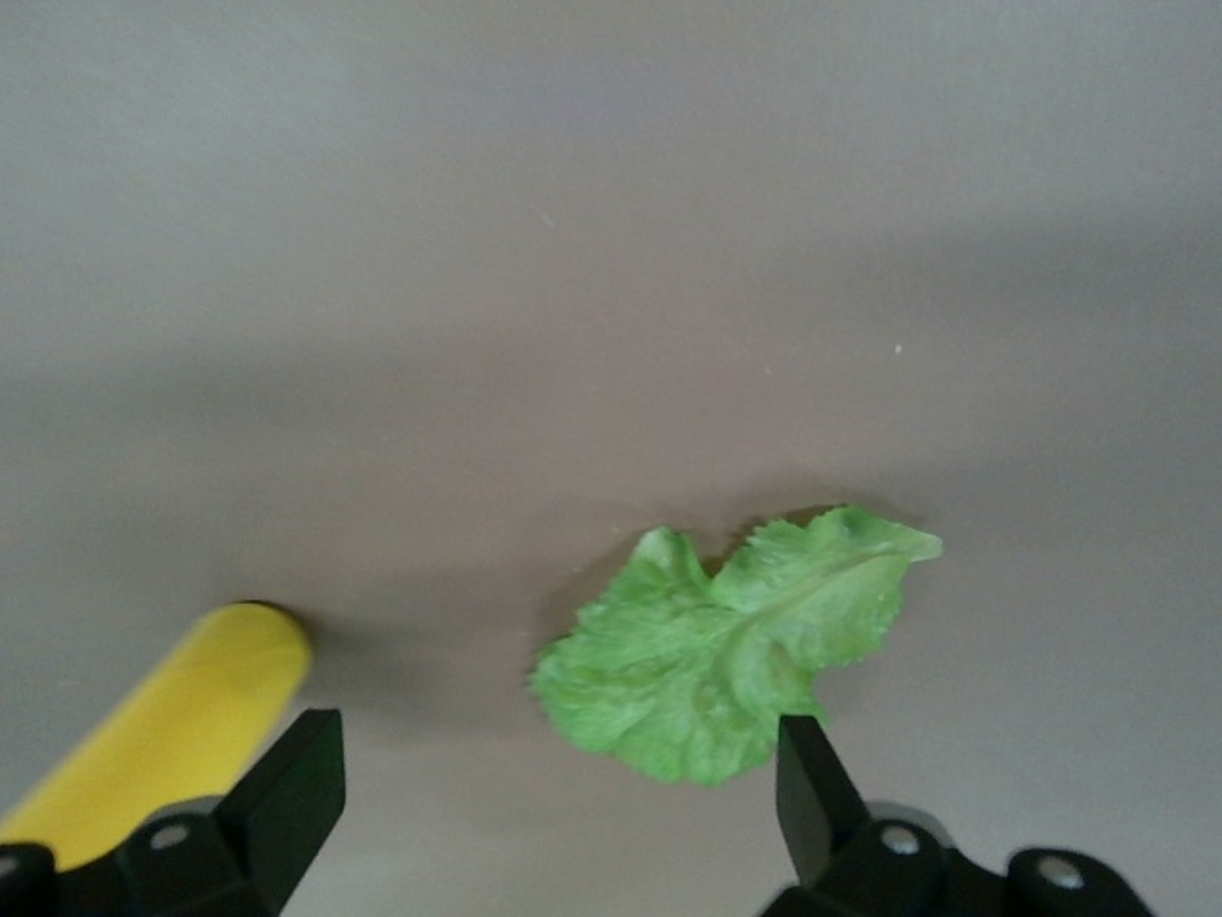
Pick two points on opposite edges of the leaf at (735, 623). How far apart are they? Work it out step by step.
Actual size ~ 8.7 cm
Endpoints: (640, 542), (811, 689)
Size in pixels = sqrt((811 - 640)**2 + (689 - 542)**2) = 225 px
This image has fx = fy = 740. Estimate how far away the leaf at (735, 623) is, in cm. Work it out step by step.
Depth = focal length * actual size / size in pixels = 740 * 8.7 / 225 = 28.6 cm
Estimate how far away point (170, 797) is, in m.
0.221
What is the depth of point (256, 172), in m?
0.241
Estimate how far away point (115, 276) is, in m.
0.255
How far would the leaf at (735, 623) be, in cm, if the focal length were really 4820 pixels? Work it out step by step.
Depth = focal length * actual size / size in pixels = 4820 * 8.7 / 225 = 186.4 cm
